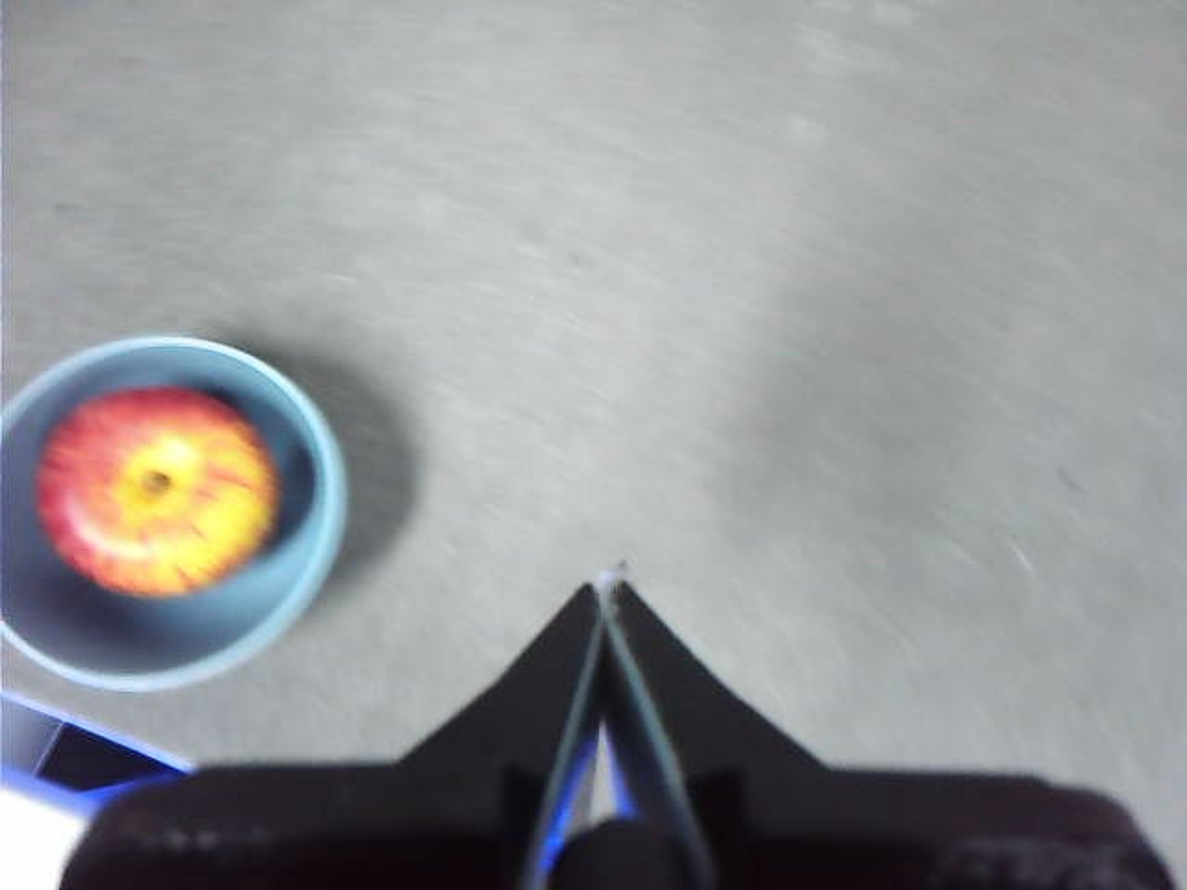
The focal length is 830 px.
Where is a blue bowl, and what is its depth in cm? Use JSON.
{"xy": [114, 640], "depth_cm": 29.6}
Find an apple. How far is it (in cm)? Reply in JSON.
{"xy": [158, 486], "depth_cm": 28.1}
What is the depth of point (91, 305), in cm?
34.9
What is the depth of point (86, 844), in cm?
5.2
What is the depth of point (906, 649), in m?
0.367
